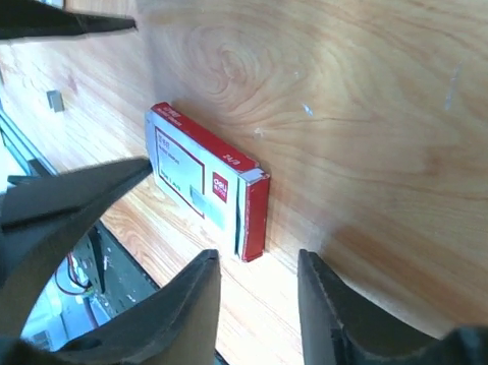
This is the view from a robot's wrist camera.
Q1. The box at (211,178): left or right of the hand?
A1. Left.

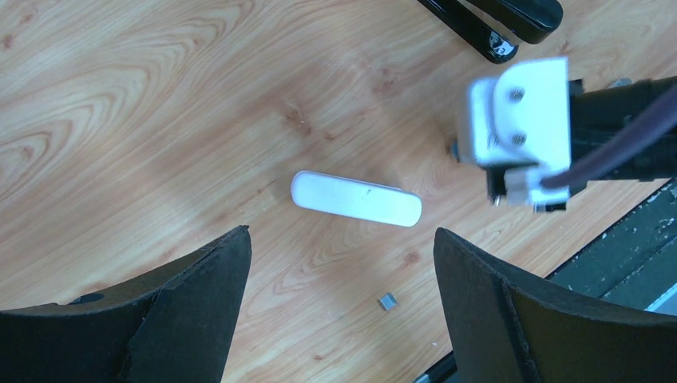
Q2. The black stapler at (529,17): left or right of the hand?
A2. Right.

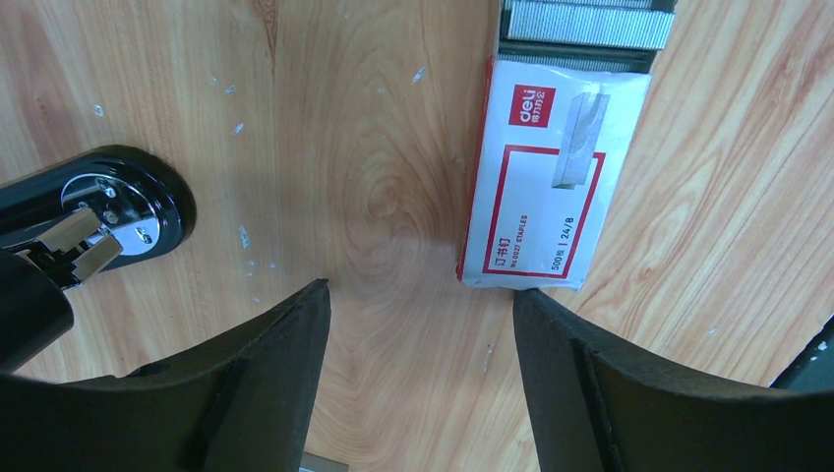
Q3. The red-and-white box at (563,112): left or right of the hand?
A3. Right.

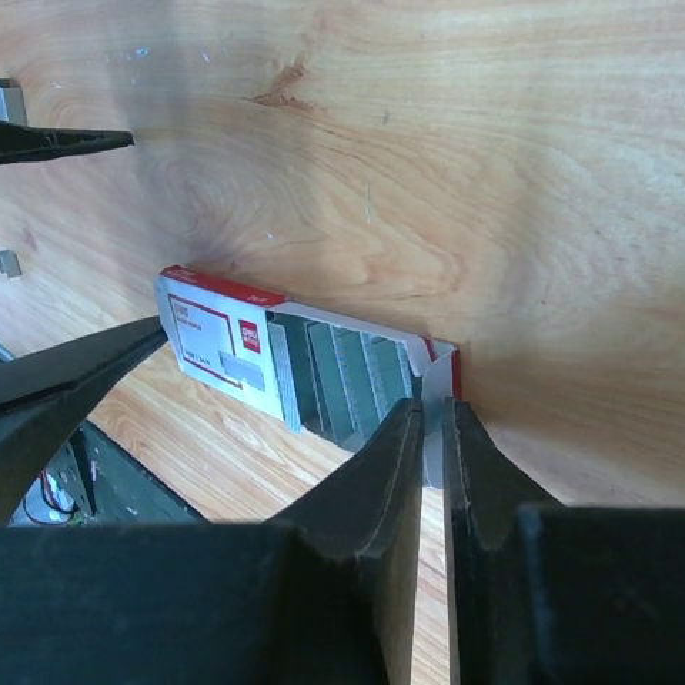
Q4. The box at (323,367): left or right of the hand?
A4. Left.

